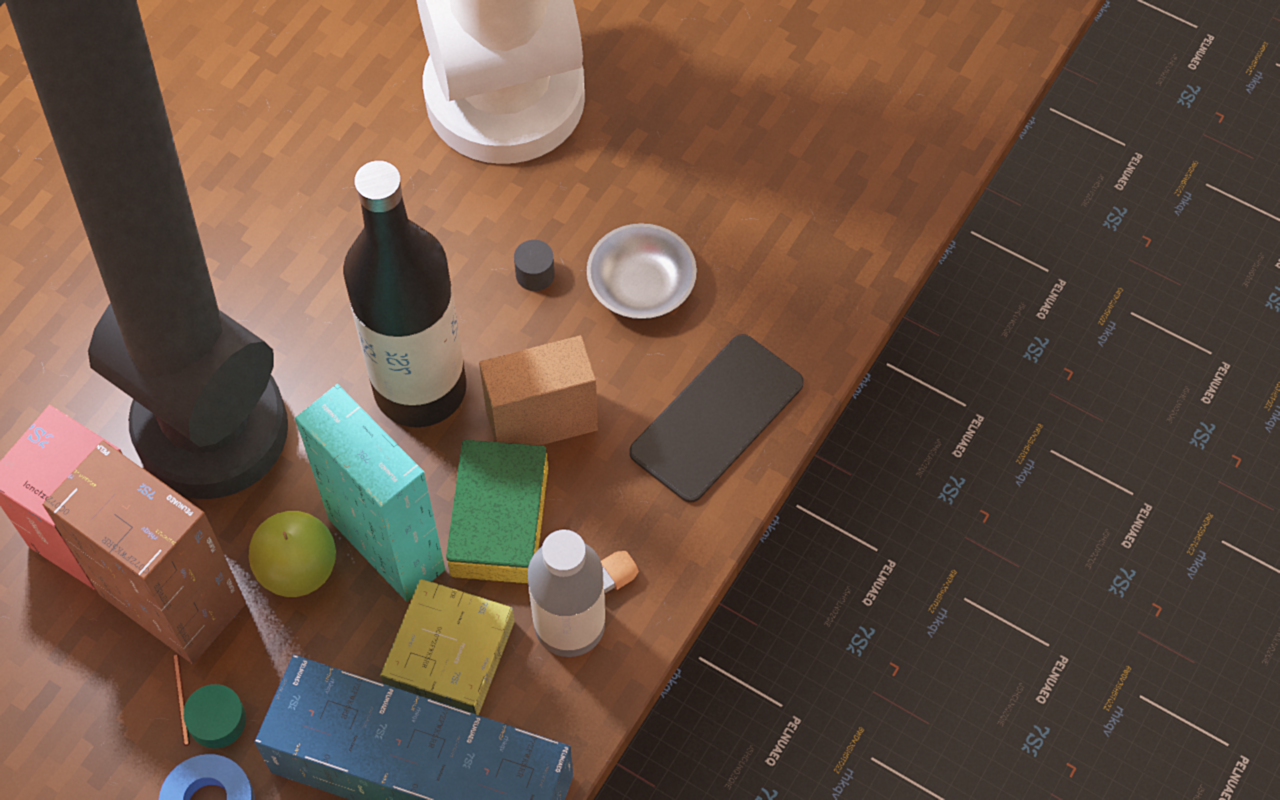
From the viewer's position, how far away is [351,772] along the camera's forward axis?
140.6 centimetres

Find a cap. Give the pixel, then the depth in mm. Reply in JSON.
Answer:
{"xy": [534, 265], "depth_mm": 1647}

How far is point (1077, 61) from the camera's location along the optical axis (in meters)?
2.543

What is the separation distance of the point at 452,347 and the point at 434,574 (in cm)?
17.5

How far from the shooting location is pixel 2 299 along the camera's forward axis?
1665 millimetres

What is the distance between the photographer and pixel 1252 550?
224.0cm

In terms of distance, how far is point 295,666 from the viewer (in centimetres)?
144.1

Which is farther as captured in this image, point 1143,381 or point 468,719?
point 1143,381

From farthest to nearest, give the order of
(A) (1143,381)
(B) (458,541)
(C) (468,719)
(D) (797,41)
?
(A) (1143,381)
(D) (797,41)
(B) (458,541)
(C) (468,719)

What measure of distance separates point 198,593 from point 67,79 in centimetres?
43.9

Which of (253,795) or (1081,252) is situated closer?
(253,795)

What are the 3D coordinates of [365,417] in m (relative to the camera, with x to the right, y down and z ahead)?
(-0.193, 0.012, 1.415)

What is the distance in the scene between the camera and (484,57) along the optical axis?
63.64 inches

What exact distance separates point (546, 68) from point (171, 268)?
0.426 metres

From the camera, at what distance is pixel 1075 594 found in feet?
7.268

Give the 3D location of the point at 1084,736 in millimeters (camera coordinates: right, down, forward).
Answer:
(473, 358, 2142)

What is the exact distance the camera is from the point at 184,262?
135.3cm

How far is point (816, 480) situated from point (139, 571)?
3.465 ft
